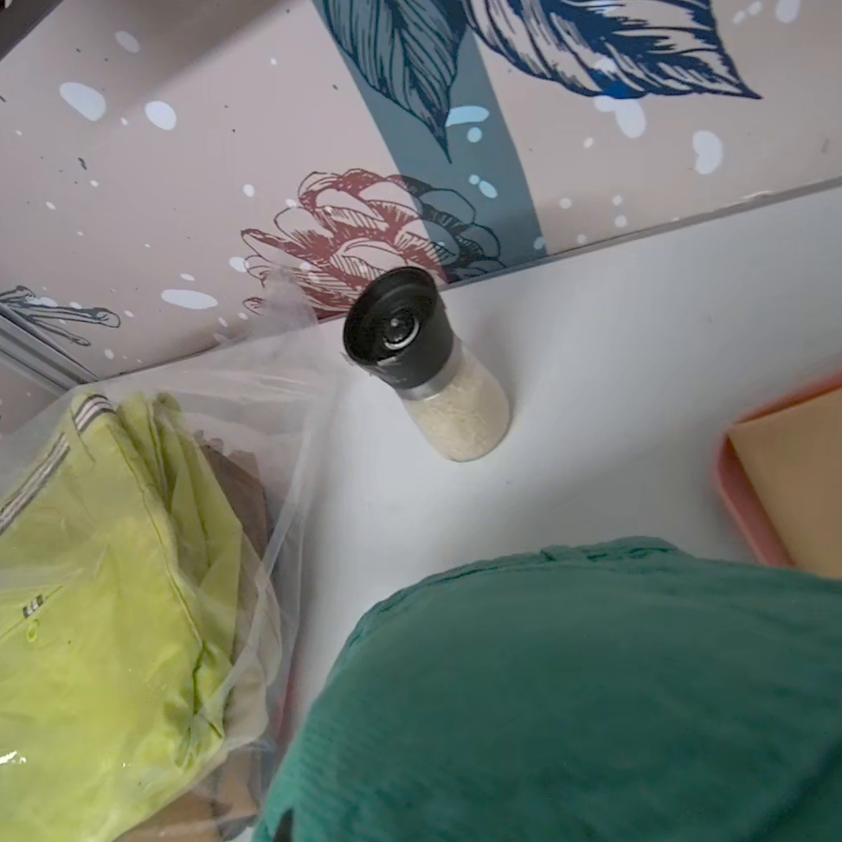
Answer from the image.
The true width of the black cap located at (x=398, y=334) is 6.2 cm.
